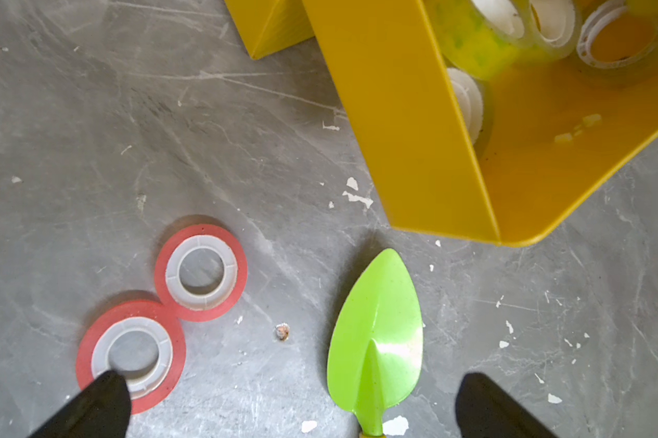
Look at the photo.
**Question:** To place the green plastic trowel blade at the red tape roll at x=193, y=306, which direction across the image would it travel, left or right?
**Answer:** left

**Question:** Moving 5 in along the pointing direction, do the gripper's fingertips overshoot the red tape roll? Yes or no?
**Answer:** Yes

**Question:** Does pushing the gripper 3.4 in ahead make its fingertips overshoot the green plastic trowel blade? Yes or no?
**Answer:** No

